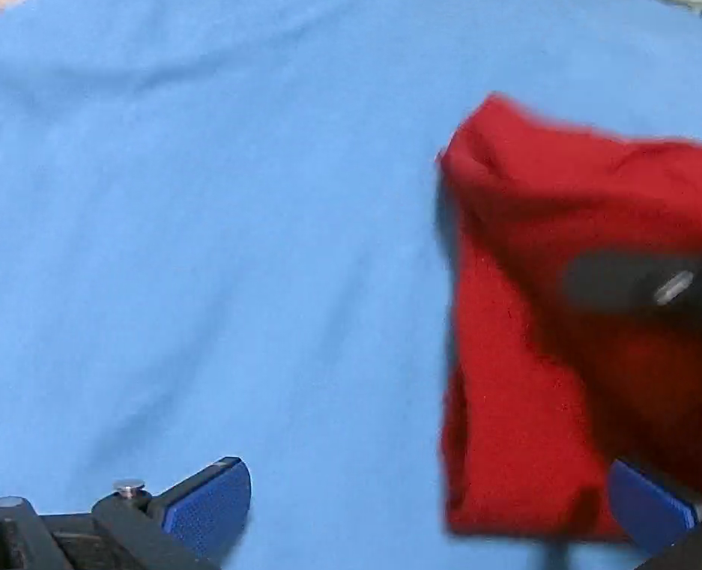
Which is the far one, the point at (27, 52) or the blue bedsheet near (135, 189)?
=> The point at (27, 52)
Find which of the point at (135, 230) and the red garment near (521, 389) lies farther from the camera.
=> The point at (135, 230)
Using depth, how far is the red garment near (521, 389) from the blue bedsheet near (135, 189), in metres?
=> 0.181 metres
How distant is the point at (135, 230) from the point at (198, 349), in metres?
=> 0.066 metres
I want to know how far the point at (77, 96) is from the camera. I need it in metres.
=> 0.278 metres
Need the farther of the point at (174, 177) and the point at (198, 349) from the camera.
=> The point at (174, 177)
Which lies at a shorter distance from the camera: the point at (259, 287) or the point at (176, 511)?
=> The point at (176, 511)
